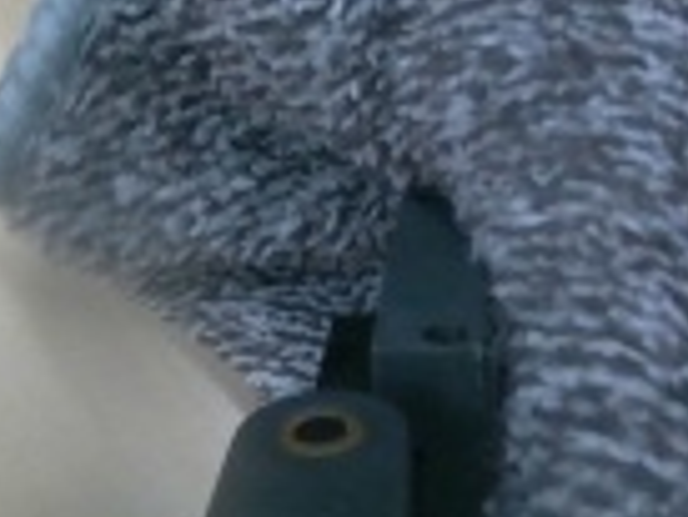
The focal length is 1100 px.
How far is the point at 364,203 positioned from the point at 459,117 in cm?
1.6

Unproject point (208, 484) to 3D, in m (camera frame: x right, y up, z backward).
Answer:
(-0.014, -0.024, -0.124)

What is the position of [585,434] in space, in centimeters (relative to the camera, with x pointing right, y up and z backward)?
(1.5, -1.1, -6.9)

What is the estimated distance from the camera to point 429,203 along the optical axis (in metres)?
0.085

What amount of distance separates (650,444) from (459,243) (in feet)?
0.068

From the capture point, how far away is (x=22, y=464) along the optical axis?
12.8 cm

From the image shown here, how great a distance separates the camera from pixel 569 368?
0.233ft

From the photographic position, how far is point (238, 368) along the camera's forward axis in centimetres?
11.3

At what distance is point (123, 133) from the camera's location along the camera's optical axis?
9.1 cm

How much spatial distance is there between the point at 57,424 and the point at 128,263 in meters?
0.036

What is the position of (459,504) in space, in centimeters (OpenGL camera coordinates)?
(0.8, -1.6, -7.1)

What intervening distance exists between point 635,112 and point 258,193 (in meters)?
0.034

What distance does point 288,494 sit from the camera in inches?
2.52

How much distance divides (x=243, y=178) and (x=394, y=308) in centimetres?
2.5

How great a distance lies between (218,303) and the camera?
103mm

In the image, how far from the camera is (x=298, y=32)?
0.082m

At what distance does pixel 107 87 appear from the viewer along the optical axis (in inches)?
3.48
